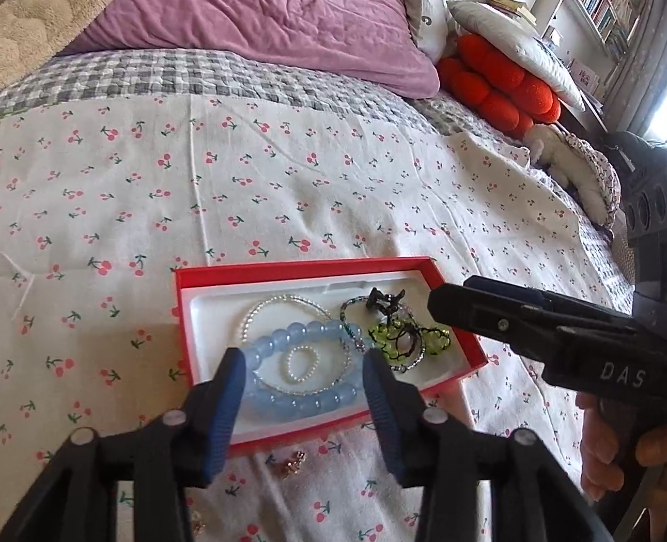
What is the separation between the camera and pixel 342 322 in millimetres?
185

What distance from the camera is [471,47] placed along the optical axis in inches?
26.86

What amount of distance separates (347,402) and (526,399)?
8.70 inches

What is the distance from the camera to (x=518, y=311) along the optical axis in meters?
0.11

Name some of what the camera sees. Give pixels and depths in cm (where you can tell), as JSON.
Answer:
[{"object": "red cushion", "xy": [499, 82], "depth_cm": 68.1}, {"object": "red box", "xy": [315, 268], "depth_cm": 19.1}, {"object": "pearl strand", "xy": [274, 306]}, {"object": "blue bead bracelet", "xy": [295, 402]}, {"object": "small pearl ring", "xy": [301, 364]}, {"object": "purple pillow", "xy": [274, 9], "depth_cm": 42.0}]

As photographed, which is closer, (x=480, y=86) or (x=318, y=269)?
(x=318, y=269)

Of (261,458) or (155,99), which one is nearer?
(261,458)

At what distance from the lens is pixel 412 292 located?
0.23 meters

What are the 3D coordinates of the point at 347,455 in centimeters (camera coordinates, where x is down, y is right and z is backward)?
(11.4, 1.1, -17.4)

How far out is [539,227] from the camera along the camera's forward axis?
0.45m

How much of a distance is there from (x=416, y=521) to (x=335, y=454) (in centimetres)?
8.1

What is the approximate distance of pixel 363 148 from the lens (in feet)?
1.21

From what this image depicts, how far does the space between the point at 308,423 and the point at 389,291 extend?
0.12m

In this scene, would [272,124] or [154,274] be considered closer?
[154,274]

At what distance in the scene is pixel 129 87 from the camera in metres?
0.25

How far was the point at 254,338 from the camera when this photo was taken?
6.44 inches

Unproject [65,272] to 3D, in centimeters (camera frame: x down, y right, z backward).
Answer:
(0.0, -17.8, -15.7)

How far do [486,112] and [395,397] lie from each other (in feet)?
3.00
